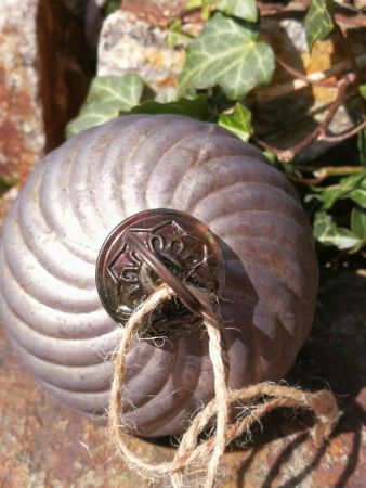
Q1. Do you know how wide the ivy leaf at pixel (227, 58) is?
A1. 35 mm.

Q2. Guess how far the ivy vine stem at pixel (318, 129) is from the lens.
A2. 339 mm.

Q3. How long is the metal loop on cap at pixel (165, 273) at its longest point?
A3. 30 mm.

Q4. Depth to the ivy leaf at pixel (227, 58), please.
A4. 334 mm.

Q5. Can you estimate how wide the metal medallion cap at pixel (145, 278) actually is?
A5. 37 mm.

